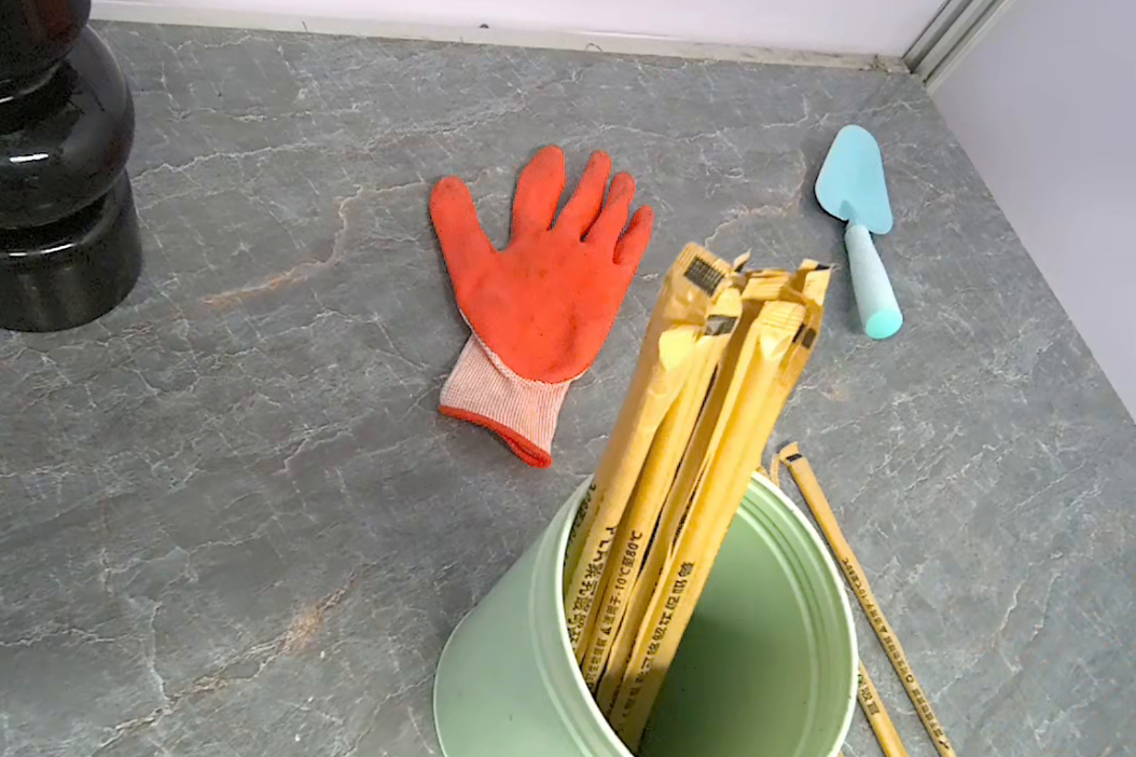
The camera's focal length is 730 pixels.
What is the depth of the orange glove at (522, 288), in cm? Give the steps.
Physical span ~ 10.7 cm
Edge pixels: (443, 254), (610, 327)
Span in the image = sqrt((610 - 443)**2 + (327 - 254)**2) = 182 px
Depth = focal length * physical span / span in the image = 730 * 10.7 / 182 = 42.9 cm
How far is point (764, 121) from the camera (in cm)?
60.8
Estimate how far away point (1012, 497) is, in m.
0.52
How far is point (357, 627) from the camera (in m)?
0.34
